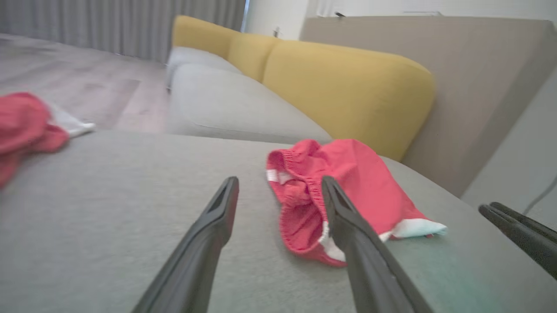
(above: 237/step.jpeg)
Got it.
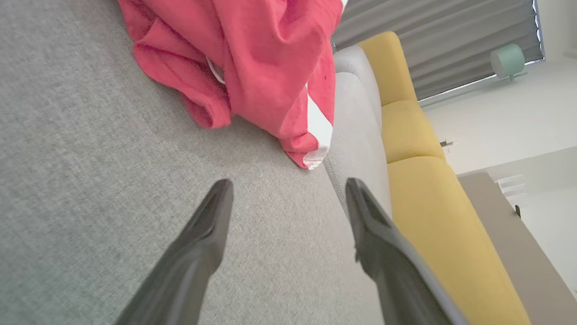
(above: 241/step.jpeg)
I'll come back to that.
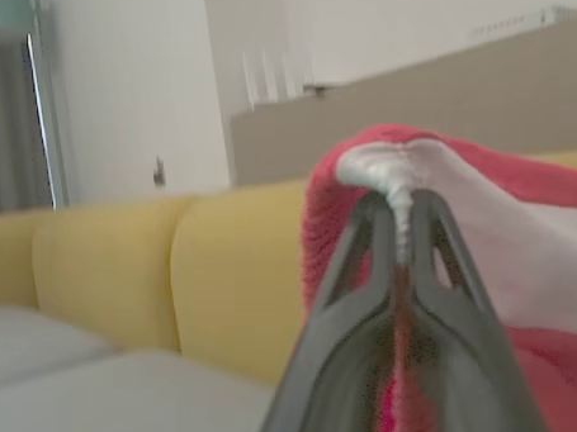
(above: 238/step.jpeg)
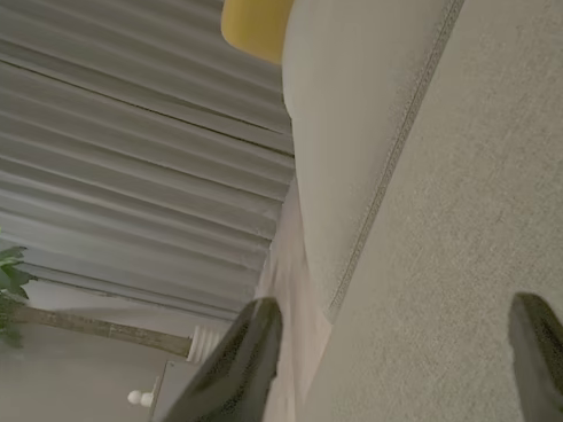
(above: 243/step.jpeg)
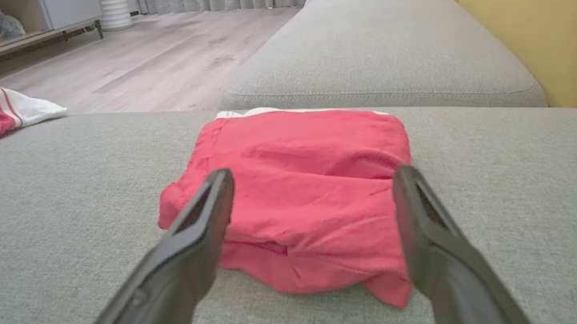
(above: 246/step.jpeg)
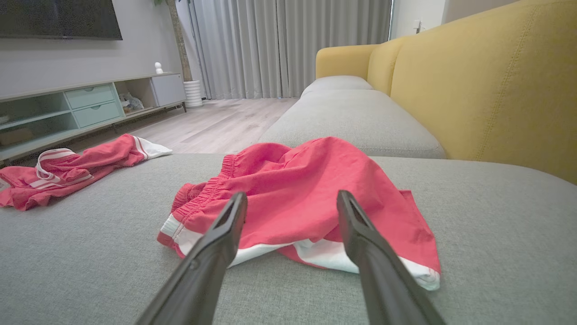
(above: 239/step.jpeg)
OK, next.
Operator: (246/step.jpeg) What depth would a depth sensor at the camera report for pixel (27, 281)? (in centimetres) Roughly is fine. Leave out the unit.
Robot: 26
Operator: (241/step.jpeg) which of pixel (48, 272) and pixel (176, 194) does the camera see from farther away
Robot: pixel (176, 194)
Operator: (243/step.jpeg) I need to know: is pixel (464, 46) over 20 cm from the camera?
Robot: Yes
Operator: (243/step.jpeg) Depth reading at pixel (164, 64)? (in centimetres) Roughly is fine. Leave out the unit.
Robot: 366
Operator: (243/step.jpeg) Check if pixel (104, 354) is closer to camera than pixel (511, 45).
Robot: No
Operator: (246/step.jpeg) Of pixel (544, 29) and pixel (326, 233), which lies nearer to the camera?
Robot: pixel (326, 233)
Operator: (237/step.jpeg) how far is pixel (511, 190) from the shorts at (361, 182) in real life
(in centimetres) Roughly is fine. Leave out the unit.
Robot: 93
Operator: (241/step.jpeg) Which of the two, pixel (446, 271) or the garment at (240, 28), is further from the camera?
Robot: pixel (446, 271)
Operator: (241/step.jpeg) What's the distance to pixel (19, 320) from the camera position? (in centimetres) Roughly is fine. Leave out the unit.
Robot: 9
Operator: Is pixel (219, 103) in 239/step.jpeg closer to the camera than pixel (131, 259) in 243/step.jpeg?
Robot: Yes
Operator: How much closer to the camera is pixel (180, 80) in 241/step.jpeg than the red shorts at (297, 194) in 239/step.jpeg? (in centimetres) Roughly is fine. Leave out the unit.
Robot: 9
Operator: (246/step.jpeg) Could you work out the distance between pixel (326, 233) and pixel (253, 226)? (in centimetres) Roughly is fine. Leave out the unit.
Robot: 4
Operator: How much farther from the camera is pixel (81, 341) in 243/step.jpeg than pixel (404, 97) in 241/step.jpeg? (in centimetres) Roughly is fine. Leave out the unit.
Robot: 107
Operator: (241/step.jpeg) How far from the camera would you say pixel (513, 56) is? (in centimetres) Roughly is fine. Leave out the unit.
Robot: 260
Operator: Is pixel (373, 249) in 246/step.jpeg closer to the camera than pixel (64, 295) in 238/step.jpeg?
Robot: Yes
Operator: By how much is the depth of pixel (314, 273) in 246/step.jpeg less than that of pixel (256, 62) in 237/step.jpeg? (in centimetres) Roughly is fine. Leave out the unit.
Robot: 148
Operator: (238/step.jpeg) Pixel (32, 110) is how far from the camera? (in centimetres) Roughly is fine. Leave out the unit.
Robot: 340
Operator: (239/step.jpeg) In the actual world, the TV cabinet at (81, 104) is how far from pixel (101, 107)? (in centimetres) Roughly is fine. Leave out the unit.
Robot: 17
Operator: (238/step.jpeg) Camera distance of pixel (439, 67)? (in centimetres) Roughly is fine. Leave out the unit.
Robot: 115
